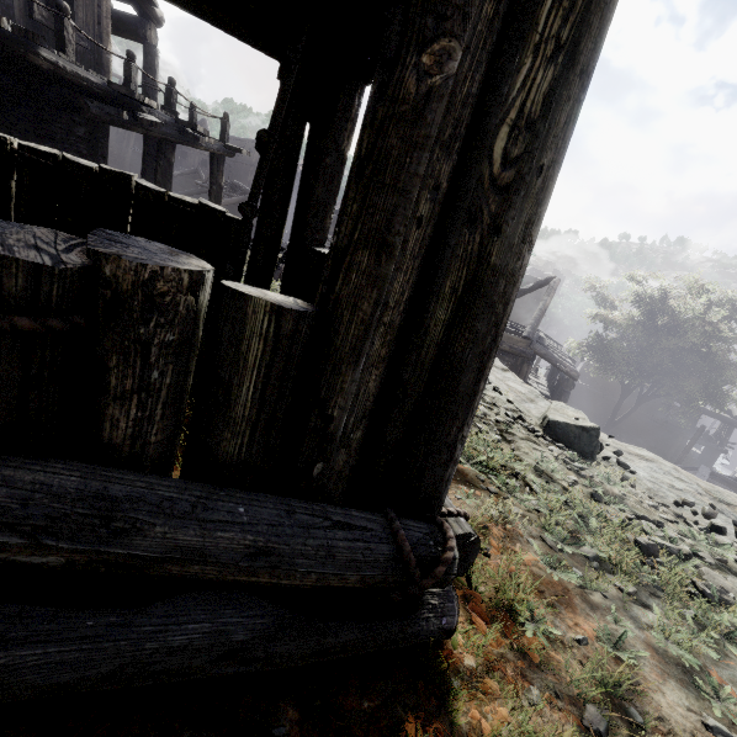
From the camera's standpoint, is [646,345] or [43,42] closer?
[43,42]

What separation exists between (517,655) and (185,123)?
39.2 feet

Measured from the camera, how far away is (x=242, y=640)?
1.09m

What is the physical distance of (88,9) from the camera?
30.1 ft

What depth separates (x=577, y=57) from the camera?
3.75 feet

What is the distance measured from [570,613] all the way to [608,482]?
7.32 ft

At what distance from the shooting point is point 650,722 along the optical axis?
1.59 meters

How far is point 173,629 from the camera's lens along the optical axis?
3.38 feet

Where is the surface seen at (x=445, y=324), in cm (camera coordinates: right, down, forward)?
(26, -15, 133)

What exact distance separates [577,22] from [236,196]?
30.3 meters

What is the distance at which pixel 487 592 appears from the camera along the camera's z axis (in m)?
1.95

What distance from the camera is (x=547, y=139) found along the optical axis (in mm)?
1192

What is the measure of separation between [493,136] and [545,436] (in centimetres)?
386

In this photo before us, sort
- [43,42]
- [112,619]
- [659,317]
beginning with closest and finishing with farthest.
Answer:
[112,619] → [43,42] → [659,317]

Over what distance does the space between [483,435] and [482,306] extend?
2.48 metres

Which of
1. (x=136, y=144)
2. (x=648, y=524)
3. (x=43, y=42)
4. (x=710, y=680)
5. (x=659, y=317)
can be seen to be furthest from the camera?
(x=136, y=144)

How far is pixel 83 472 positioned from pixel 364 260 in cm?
87

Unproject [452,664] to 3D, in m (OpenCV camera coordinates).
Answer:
(0.33, 1.16, 1.53)

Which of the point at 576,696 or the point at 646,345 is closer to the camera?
the point at 576,696

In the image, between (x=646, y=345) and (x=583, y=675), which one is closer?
(x=583, y=675)

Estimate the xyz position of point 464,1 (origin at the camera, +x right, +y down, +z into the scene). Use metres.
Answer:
(0.22, -0.87, 0.95)

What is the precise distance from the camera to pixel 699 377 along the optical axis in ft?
81.8

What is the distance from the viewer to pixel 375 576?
1183 millimetres
